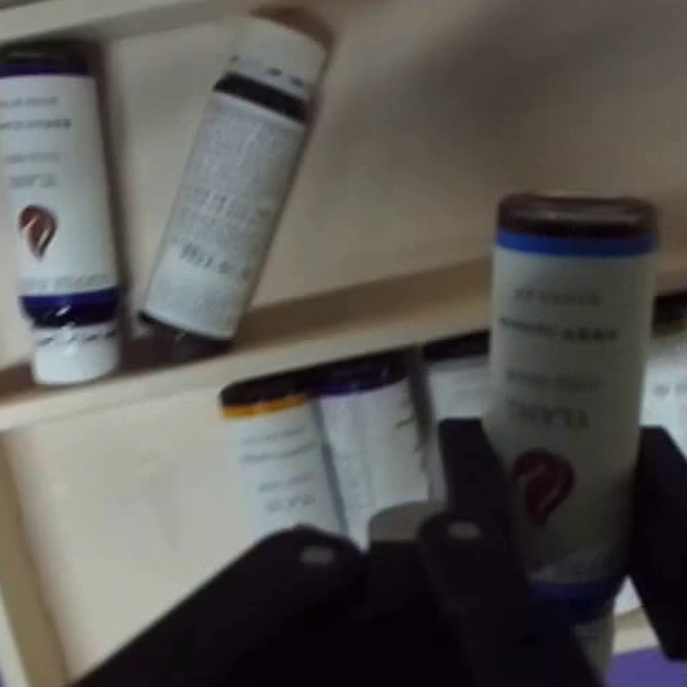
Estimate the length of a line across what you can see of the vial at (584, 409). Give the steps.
Actual size ≈ 2.3 cm
Endpoints: (488, 402), (639, 413)
Size in the image = sqrt((639 - 488)^2 + (413 - 402)^2) = 151 px
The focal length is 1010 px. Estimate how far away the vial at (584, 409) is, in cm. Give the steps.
Depth = focal length * actual size / size in the image = 1010 * 2.3 / 151 = 15.4 cm
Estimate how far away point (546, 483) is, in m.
0.153
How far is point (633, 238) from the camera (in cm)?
14.5
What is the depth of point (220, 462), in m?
0.270
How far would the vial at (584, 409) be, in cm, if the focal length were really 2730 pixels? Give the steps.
Depth = focal length * actual size / size in the image = 2730 * 2.3 / 151 = 41.6 cm
